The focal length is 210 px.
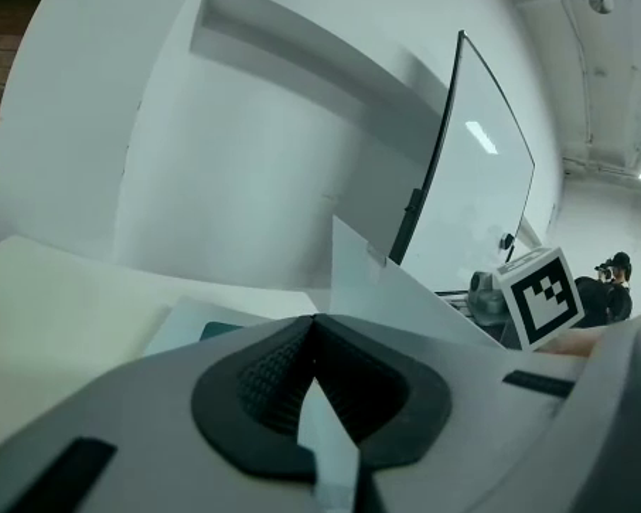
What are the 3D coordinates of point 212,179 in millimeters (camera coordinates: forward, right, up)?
(554, -318, 220)

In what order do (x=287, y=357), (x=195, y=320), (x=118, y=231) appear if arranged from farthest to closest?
(x=118, y=231), (x=195, y=320), (x=287, y=357)

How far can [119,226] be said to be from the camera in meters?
0.35

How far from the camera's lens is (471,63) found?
1.456ft

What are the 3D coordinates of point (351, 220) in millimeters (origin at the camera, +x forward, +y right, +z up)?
(839, 125, 142)

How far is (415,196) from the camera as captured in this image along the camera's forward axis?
1.777 feet

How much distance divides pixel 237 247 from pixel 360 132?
1.980ft

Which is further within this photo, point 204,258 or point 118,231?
point 204,258

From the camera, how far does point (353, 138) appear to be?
69.1 centimetres

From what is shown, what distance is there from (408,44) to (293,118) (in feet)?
1.55

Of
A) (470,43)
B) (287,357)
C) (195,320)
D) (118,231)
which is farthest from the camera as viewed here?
(470,43)

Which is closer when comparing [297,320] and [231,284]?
[297,320]

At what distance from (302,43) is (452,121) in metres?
0.51

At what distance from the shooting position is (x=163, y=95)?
1.139 ft

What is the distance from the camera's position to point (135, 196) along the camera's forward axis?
433 mm

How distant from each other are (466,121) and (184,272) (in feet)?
3.41

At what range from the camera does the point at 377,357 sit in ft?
0.26

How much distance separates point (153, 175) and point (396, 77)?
0.79 m

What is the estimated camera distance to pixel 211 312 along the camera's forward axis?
327mm

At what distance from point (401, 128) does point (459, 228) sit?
1.536ft

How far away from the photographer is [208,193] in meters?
0.57

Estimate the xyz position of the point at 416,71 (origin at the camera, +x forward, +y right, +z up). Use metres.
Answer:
(0.522, 0.341, 0.602)
